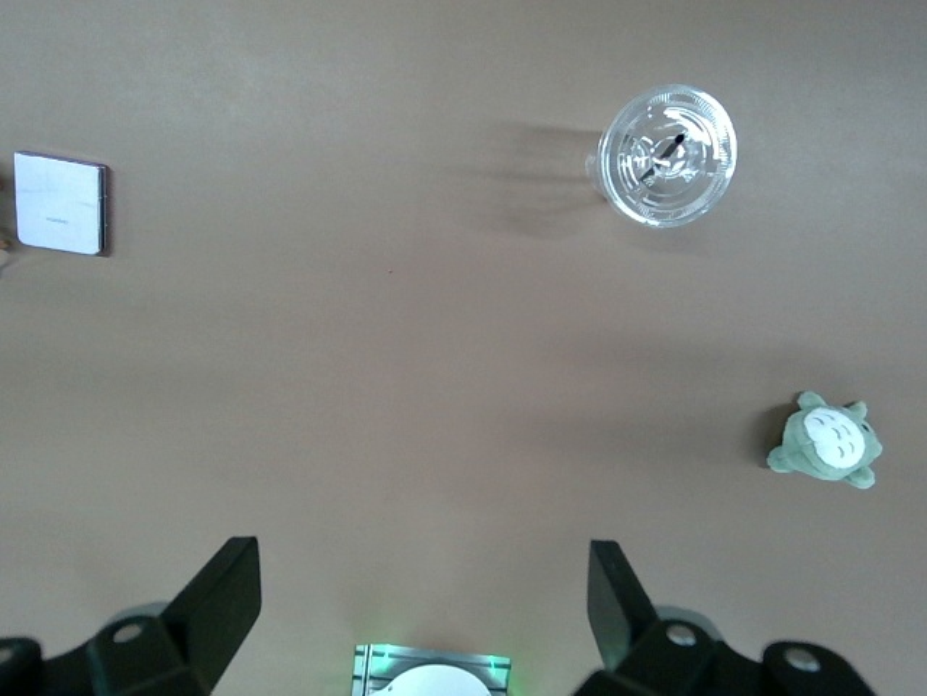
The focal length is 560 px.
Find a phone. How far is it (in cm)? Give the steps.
Location: (61, 202)
Edges: (58, 251), (62, 157)
Apparent span = √((62 − 58)² + (251 − 157)²) = 94 px
Actual span ≈ 8.8 cm
Depth = focal length × actual span / apparent span = 560 × 8.8 / 94 = 52.4 cm
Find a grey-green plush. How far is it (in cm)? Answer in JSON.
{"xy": [823, 440], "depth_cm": 55.9}
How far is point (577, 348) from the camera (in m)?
0.591
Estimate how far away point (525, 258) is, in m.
0.564
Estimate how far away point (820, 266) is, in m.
0.570
